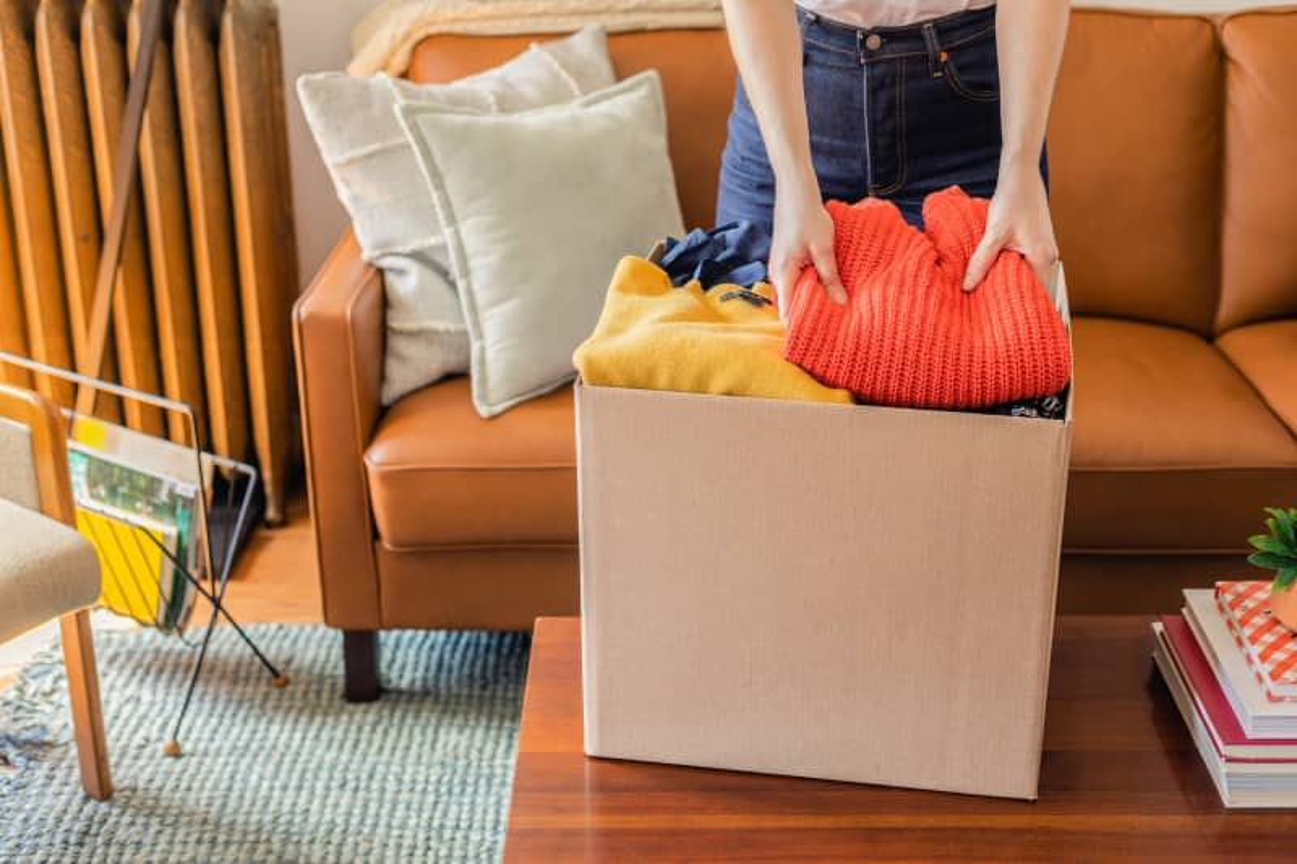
- Verify: width of the cardboard box near (819, 585) > 0.18 m?
(1) No
(2) Yes
- 2
- Ignore everything else; how wide is the folded clothes near (926, 313)?
(1) 0.13 m
(2) 0.24 m
(3) 0.45 m
(4) 0.07 m
- 2
- I want to know how far the sofa seat cushion near (474, 470) is from the camera.
(1) 2.66 m
(2) 0.57 m
(3) 5.75 m
(4) 1.23 m
- 1
- Farther one, the sofa cushion near (633, 52) or the cardboard box near (819, 585)?
(1) the sofa cushion
(2) the cardboard box
- 1
- how long is the thing, the white throw pillow near (407, 196)
(1) 0.14 m
(2) 0.50 m
(3) 0.95 m
(4) 0.26 m
- 2
